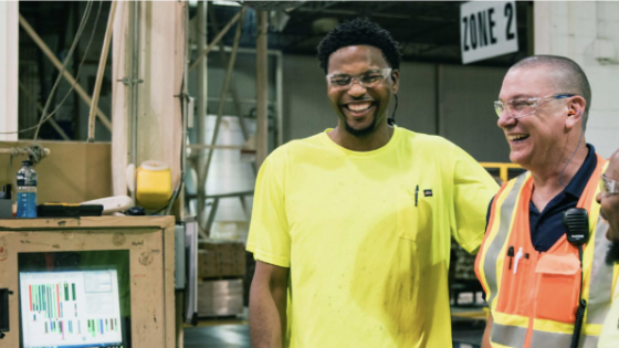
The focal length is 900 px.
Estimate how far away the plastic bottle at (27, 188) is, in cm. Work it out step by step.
Endpoints: (26, 158), (26, 218)
Real size ≈ 23.7 cm
Apparent size = 218 - 158 = 60 px
Depth = focal length · real size / apparent size = 900 · 23.7 / 60 = 355.5 cm
